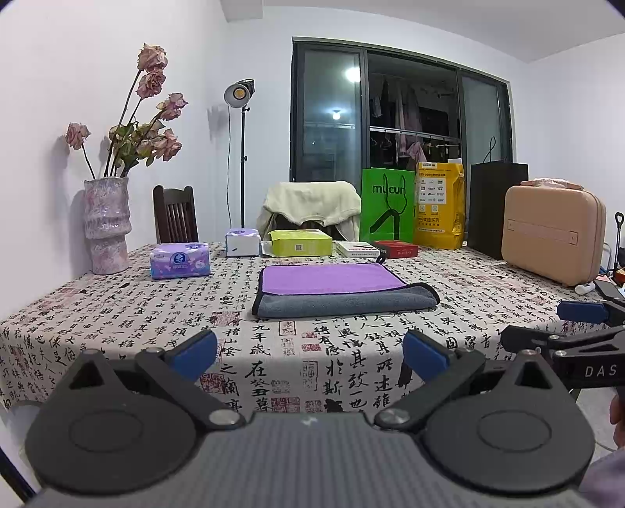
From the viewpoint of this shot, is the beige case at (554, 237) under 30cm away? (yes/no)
No
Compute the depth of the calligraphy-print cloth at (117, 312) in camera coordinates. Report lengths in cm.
39.7cm
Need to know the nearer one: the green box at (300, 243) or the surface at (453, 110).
The green box at (300, 243)
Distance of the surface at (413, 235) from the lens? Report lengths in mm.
1027mm
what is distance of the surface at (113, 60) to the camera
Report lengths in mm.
588mm
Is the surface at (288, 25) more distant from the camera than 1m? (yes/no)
Yes
